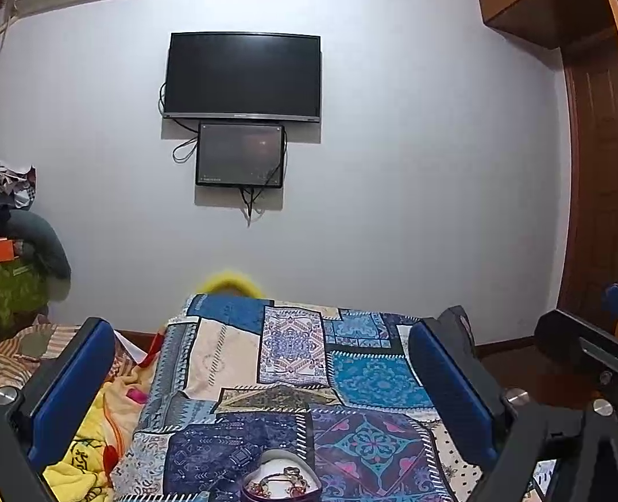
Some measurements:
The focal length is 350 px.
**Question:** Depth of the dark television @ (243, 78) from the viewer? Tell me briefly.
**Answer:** 1.46 m.

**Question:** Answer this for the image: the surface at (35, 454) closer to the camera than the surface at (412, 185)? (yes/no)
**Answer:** yes

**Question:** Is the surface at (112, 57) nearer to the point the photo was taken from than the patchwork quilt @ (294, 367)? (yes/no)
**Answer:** no

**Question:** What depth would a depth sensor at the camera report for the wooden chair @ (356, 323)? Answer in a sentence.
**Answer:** This image doesn't seem to have a wooden chair in it.

